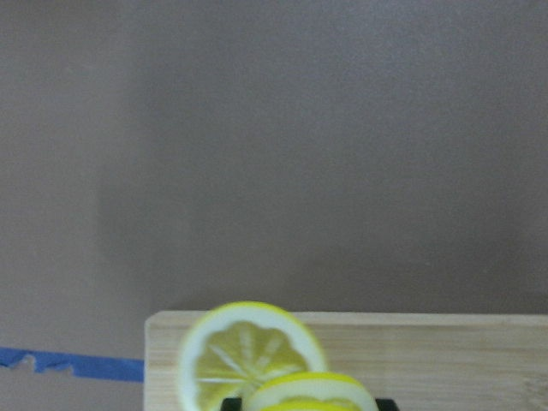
Find the real distance, not the image one, between the spot at x=294, y=128 and the spot at x=70, y=269.
A) 29 cm
B) 19 cm
C) 12 cm
D) 8 cm
=> C)
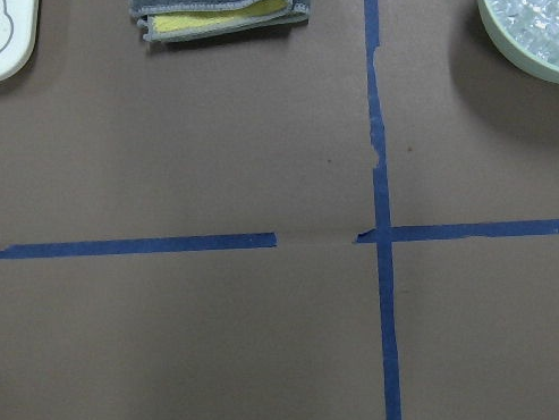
Find the real distance, not the image one, between the spot at x=299, y=133 and the spot at x=84, y=245.
A) 10 cm
B) 17 cm
C) 6 cm
=> B)
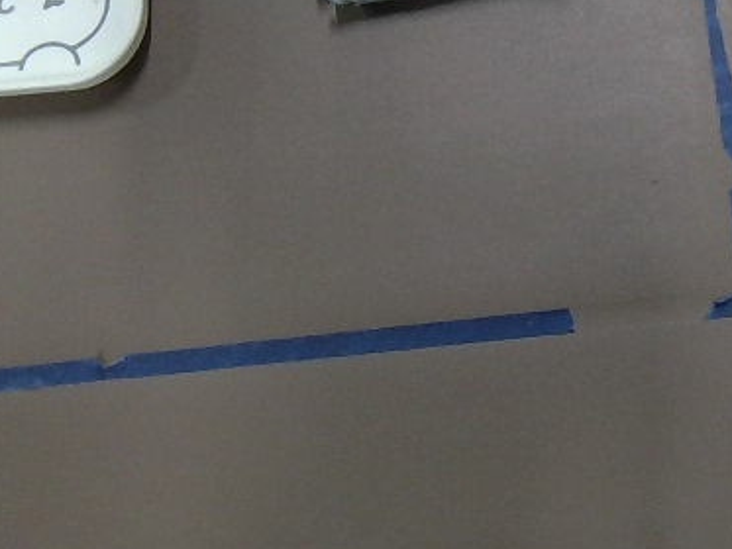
Find the real distance, not the image one, between the spot at x=628, y=379 and the spot at x=199, y=532.
A) 18 cm
B) 29 cm
C) 46 cm
D) 73 cm
=> A)
